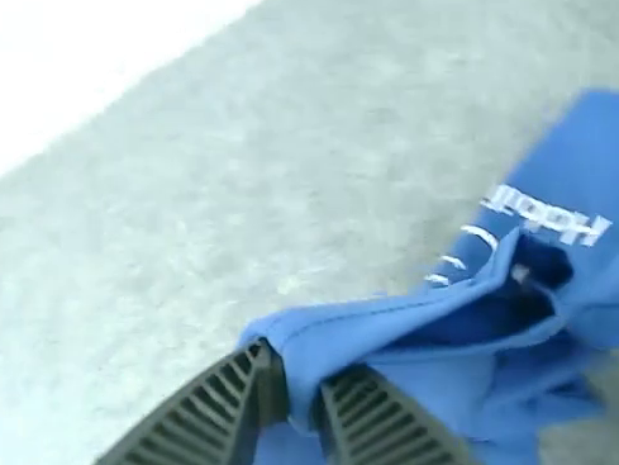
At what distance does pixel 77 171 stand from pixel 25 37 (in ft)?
0.44

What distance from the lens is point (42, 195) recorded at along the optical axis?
0.49 meters

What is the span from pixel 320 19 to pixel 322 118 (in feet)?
0.27

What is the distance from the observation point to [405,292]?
0.34 meters

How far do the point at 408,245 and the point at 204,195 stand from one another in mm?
159

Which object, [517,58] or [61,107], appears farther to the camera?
[61,107]

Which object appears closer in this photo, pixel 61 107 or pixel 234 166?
pixel 234 166

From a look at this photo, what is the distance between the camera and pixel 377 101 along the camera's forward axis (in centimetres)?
38.3

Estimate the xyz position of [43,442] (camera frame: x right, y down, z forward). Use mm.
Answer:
(-188, 149, 406)

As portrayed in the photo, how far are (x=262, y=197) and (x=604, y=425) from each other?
0.25 m

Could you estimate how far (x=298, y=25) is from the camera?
43.3cm

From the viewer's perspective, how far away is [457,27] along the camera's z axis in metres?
0.38

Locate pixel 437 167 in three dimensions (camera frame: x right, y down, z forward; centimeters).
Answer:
(7.9, -4.0, 35.2)

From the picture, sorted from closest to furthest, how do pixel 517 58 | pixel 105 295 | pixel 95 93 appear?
pixel 517 58, pixel 105 295, pixel 95 93

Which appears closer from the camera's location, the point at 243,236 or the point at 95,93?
the point at 243,236

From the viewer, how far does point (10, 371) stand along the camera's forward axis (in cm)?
44.0

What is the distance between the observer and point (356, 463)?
0.09 meters

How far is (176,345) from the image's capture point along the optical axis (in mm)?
386

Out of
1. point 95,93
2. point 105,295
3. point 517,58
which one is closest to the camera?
point 517,58

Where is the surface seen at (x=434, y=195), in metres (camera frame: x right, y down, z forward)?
(0.076, -0.022, 0.347)

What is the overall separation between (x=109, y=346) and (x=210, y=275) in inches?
3.69

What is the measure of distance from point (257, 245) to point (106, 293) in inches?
5.03

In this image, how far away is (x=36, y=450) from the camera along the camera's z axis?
40.6 cm
